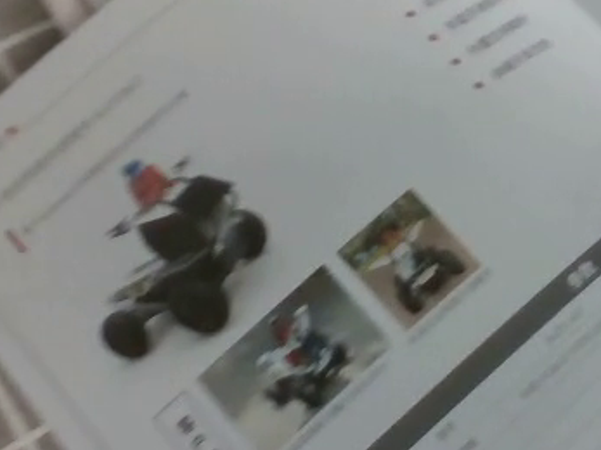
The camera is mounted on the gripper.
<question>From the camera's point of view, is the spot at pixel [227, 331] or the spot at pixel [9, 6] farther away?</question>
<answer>the spot at pixel [9, 6]</answer>
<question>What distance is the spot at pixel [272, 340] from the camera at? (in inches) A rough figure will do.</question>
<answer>12 inches</answer>
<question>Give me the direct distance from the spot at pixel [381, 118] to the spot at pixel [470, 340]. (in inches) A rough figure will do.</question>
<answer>3 inches</answer>
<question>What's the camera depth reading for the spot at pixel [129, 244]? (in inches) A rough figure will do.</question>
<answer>13 inches</answer>
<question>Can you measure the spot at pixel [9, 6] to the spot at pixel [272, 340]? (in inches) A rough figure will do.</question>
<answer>6 inches</answer>
